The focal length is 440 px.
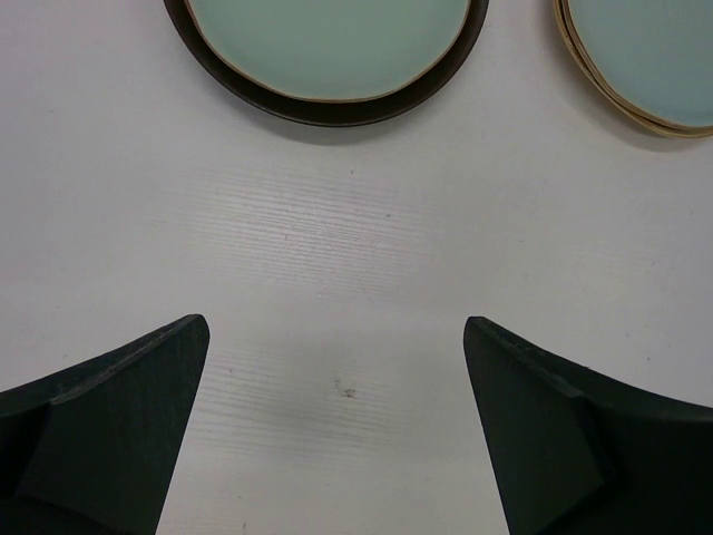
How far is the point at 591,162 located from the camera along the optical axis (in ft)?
1.080

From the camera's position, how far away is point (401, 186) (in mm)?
316

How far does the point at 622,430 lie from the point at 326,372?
0.254 meters

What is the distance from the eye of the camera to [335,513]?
305 mm

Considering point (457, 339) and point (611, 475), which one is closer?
point (611, 475)

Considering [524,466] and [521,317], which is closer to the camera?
[524,466]

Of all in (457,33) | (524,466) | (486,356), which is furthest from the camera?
(457,33)

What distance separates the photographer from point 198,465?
29.8cm

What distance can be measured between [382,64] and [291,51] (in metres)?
0.062

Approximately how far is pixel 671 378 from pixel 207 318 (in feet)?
1.147

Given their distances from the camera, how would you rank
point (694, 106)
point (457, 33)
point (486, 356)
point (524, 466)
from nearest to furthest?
point (524, 466)
point (486, 356)
point (457, 33)
point (694, 106)

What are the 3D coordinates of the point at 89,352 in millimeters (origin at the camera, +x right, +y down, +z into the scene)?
(-179, 53, 294)

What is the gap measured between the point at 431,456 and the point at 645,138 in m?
0.292

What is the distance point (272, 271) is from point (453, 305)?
0.435 ft

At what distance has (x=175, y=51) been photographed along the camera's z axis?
0.304m

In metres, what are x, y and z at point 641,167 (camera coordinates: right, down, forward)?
(0.224, -0.083, 0.333)

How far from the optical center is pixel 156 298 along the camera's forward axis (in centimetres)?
29.9

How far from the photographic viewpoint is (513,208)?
0.323 meters

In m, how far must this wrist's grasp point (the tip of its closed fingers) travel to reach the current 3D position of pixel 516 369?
0.064

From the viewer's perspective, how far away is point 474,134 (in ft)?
1.055

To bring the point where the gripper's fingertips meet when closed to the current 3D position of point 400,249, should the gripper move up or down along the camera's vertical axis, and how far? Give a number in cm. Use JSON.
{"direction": "up", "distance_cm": 3.5}

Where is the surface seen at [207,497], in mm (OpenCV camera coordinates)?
(-99, 154, 298)

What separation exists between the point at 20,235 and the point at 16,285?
0.034 metres

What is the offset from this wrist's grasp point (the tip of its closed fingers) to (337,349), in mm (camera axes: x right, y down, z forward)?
(-5, 36, 159)

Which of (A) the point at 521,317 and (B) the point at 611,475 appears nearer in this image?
(B) the point at 611,475

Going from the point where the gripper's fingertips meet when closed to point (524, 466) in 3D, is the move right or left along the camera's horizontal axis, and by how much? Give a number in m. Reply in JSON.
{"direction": "right", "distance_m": 0.045}

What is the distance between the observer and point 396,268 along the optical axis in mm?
314
